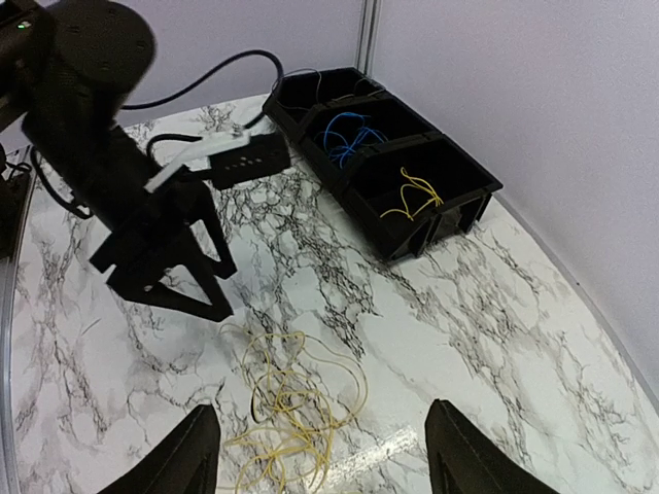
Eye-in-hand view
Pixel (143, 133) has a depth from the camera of 0.570 m.
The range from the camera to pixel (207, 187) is 0.270 m.
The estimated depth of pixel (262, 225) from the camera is 0.440 m.
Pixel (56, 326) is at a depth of 0.322 m.
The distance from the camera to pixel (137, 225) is 0.191 m.
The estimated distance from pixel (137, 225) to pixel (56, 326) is 0.258 m.
